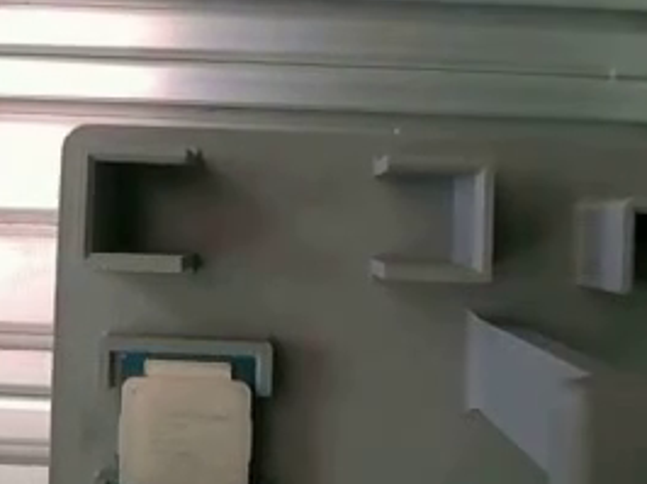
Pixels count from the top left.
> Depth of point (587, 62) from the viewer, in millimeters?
341 mm.
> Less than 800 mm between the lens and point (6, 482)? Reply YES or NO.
YES.
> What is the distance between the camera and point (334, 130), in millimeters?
338 mm.
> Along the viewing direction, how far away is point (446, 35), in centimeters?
34 cm.
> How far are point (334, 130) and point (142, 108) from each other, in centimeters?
7 cm.
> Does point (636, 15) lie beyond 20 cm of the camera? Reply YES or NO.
YES.
